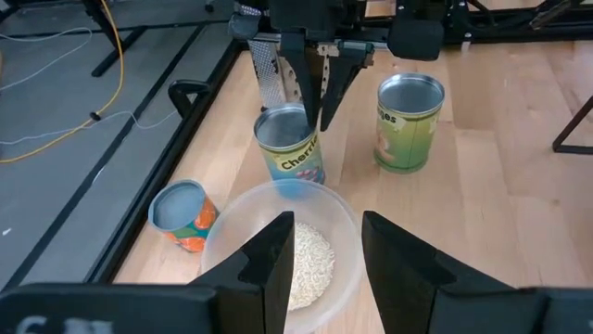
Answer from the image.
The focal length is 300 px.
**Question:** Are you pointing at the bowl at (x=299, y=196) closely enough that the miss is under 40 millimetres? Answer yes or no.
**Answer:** no

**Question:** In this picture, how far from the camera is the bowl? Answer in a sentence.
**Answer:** That's 329 millimetres.

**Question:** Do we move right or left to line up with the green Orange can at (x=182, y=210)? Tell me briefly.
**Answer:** Left, that's it.

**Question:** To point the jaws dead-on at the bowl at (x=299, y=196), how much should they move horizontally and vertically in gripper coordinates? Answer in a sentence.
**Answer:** The sideways and vertical offset from the gripper's axis to the bowl at (x=299, y=196) is 11 millimetres to the left and 84 millimetres down.

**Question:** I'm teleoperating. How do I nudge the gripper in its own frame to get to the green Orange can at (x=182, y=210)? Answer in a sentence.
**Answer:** Move 139 millimetres to the left, 97 millimetres down and 195 millimetres forward.

